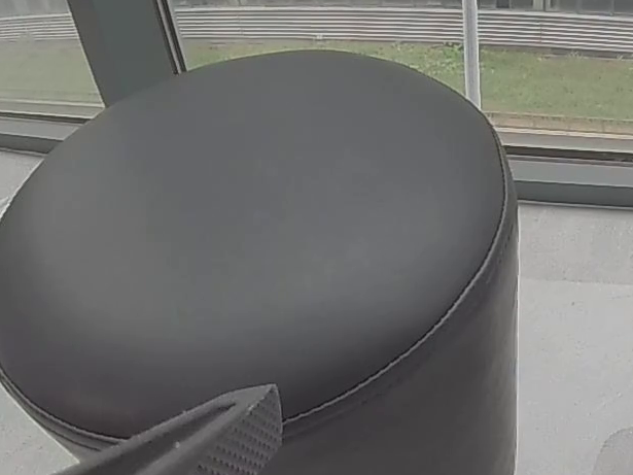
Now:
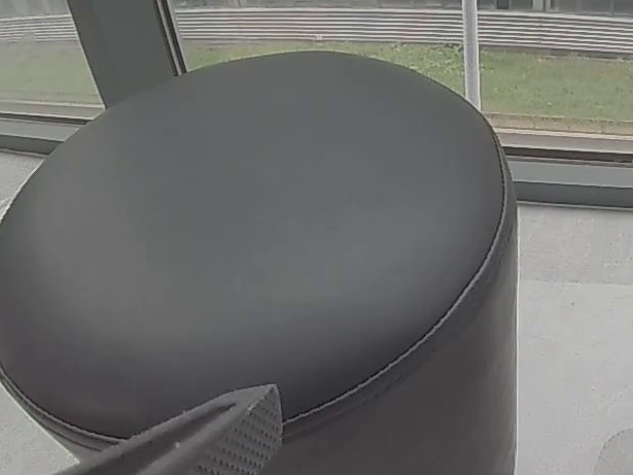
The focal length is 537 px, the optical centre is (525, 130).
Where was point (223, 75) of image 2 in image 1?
[223, 74]
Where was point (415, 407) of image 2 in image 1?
[415, 407]
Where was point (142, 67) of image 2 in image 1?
[142, 66]
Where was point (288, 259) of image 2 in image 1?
[288, 258]
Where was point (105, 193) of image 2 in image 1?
[104, 192]
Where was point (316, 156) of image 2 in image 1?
[316, 155]
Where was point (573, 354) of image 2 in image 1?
[573, 354]
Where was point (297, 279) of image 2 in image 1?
[298, 279]
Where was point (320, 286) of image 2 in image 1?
[320, 286]
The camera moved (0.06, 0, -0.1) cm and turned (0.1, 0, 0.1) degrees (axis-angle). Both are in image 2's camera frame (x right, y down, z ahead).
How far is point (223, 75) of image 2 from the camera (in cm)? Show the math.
Match in image 1: (223, 74)
Lens distortion: too large to triangulate
Estimated depth ~ 36.1 cm
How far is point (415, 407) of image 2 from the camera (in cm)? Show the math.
Match in image 1: (415, 407)
Lens distortion: too large to triangulate
Estimated depth ~ 21.3 cm
